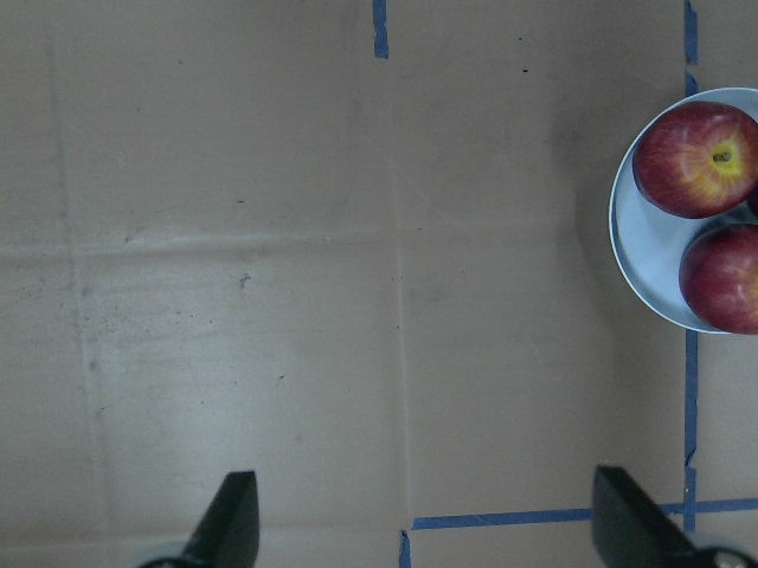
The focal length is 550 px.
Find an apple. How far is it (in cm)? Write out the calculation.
Location: (695, 156)
Edge pixels: (695, 102), (695, 218)
Apparent size = 218 - 102 = 116 px
Actual size: about 7.7 cm
Distance from the camera = focal length * actual size / apparent size = 550 * 7.7 / 116 = 36.5 cm
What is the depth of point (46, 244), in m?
0.421
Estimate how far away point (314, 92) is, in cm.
41.4
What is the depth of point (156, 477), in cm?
44.0
